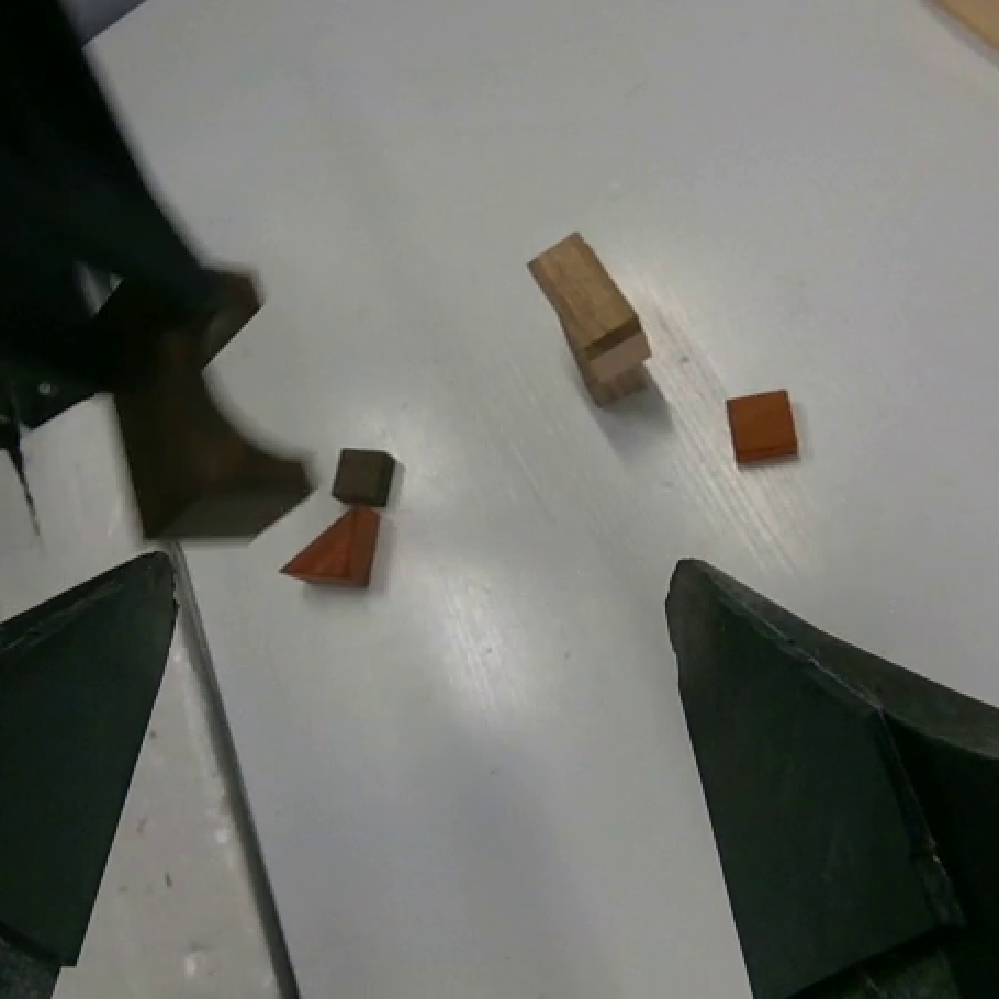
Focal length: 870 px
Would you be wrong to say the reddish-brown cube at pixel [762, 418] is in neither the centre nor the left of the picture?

No.

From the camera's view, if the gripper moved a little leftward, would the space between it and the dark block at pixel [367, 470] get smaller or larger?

Smaller.

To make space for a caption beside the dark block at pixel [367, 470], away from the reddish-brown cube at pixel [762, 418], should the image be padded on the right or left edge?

Left.

